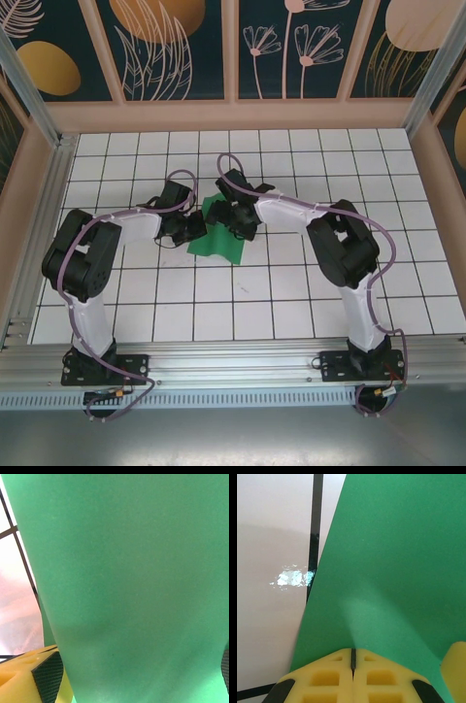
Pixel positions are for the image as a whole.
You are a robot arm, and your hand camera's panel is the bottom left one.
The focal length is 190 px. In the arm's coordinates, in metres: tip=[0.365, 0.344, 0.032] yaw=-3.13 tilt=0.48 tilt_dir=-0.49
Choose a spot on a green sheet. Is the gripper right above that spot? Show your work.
Green sheet: at (147, 569)
Where the gripper would land: (141, 660)
Error right in the picture ≈ 0.006 m
Error up in the picture ≈ 0.046 m
Picture right, in the arm's axes = (cos(yaw), sin(yaw)) = (cos(-3.13), sin(-3.13)) = (-1.000, -0.012)
Picture up, in the arm's axes = (-sin(yaw), cos(yaw)) = (0.012, -1.000)
Move = error right × picture right + error up × picture up = 0.006 × (-1.000, -0.012) + 0.046 × (0.012, -1.000) = (-0.005, -0.046) m
Target = tip + move = (0.365, 0.344) + (-0.005, -0.046) = (0.360, 0.298) m
Distance to move = √((-0.005)² + (-0.046)²) = 0.046 m
Lined up (within 0.02 m)? 0.046 ≥ 0.02, so no
